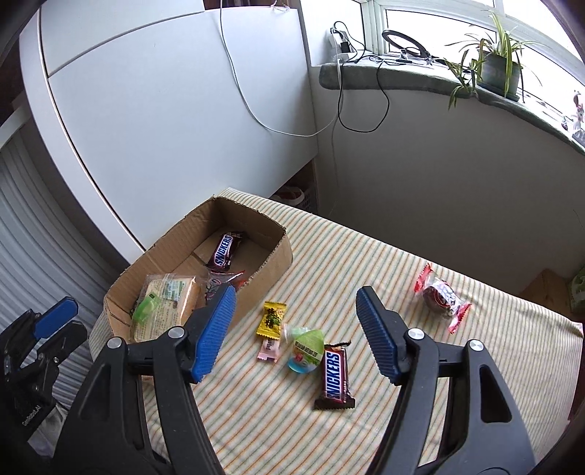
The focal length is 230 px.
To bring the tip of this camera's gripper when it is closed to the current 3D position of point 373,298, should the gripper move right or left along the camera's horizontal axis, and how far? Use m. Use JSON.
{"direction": "right", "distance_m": 0.035}

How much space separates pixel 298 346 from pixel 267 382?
0.057 meters

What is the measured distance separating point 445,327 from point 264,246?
0.278m

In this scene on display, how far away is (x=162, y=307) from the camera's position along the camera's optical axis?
23.8 centimetres

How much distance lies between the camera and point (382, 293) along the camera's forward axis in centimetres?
26.1

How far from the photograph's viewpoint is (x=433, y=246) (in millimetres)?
677

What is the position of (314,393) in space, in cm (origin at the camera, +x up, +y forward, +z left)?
(-17.3, 19.4, -2.3)

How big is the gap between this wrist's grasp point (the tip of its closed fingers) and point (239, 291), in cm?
11.4

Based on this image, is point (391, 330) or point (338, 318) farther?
point (338, 318)

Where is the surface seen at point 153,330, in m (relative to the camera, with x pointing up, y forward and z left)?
(-0.122, 0.217, 0.172)

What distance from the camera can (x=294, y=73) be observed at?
51.9cm

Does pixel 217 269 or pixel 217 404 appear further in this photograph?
pixel 217 269

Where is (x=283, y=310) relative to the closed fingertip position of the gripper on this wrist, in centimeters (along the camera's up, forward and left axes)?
(-6.1, 13.6, 1.3)

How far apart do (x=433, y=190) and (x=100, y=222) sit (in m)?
0.785

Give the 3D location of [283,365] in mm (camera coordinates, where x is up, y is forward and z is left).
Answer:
(-152, 221, 11)

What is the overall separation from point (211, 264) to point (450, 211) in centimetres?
64.8

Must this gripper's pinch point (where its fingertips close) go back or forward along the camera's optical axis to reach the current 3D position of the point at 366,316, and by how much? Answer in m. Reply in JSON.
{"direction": "back", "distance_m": 0.036}

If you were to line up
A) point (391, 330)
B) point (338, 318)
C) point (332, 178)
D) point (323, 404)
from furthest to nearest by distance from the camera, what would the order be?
point (332, 178), point (338, 318), point (323, 404), point (391, 330)

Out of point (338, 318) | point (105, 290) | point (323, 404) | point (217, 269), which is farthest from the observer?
point (105, 290)

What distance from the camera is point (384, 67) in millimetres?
430

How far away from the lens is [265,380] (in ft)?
0.686

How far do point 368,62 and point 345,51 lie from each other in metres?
0.095

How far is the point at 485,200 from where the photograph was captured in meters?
0.454

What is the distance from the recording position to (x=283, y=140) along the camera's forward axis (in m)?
0.597

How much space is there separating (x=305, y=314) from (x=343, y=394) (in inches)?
4.32

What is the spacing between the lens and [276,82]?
484mm

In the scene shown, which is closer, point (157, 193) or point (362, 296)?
point (362, 296)
